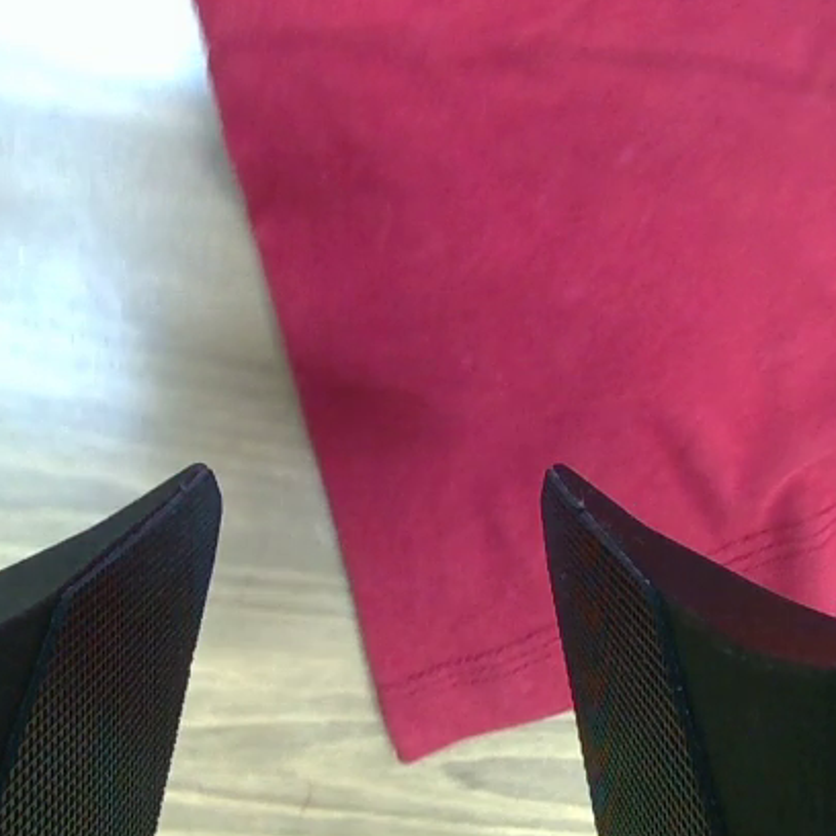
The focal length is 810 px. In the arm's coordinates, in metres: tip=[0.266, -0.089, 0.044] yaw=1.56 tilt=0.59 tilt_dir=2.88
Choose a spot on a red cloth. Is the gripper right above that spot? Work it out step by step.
Red cloth: at (656, 189)
Going straight down, the gripper lands at: (356, 423)
Offset right in the picture ~ 0.066 m
Offset up in the picture ~ 0.051 m
Picture right, in the arm's axes = (cos(yaw), sin(yaw)) = (cos(1.56), sin(1.56)) = (0.011, 1.000)
Picture up, in the arm's axes = (-sin(yaw), cos(yaw)) = (-1.000, 0.011)
Move = offset right * picture right + offset up * picture up = 0.066 * (0.011, 1.000) + 0.051 * (-1.000, 0.011) = (-0.050, 0.067) m
Goal = tip + move = (0.266, -0.089) + (-0.050, 0.067) = (0.216, -0.022) m
Distance to move = sqrt((-0.050)**2 + 0.067**2) = 0.084 m
Lined up (within 0.02 m)? 0.084 >= 0.02, so no
